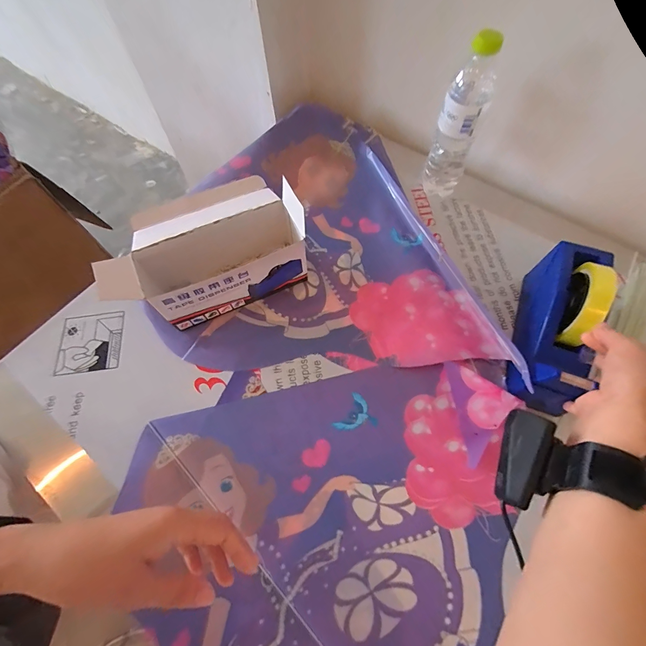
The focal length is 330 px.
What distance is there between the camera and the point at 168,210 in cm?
48.4

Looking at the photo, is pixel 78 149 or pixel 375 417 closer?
pixel 375 417

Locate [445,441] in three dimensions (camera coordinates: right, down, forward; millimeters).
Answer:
(154, 148, 416)

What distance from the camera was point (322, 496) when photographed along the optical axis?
39.4 cm

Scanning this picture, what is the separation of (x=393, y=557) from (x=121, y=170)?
147.5cm

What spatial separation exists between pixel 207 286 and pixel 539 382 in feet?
1.33

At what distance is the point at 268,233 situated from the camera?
1.637ft

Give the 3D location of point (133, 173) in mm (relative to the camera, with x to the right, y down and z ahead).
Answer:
(-721, -570, 1264)

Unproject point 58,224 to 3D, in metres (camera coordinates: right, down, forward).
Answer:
(-0.629, -0.233, 0.792)

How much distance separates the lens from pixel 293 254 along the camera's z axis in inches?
17.54

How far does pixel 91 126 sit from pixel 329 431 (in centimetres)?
160.0

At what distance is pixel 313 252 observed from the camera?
0.54 m

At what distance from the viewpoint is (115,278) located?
15.57 inches

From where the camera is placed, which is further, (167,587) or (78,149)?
(78,149)

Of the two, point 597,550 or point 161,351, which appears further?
point 161,351

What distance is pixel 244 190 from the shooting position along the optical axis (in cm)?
50.3

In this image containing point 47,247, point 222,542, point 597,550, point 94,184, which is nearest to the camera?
point 597,550

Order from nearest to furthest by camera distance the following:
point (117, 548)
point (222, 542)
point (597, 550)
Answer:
point (597, 550), point (117, 548), point (222, 542)

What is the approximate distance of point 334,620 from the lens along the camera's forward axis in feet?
1.11

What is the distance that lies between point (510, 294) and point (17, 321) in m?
1.03

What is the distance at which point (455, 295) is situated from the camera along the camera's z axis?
487 millimetres

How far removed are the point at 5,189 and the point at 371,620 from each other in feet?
3.38

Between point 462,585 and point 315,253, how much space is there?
0.46 m
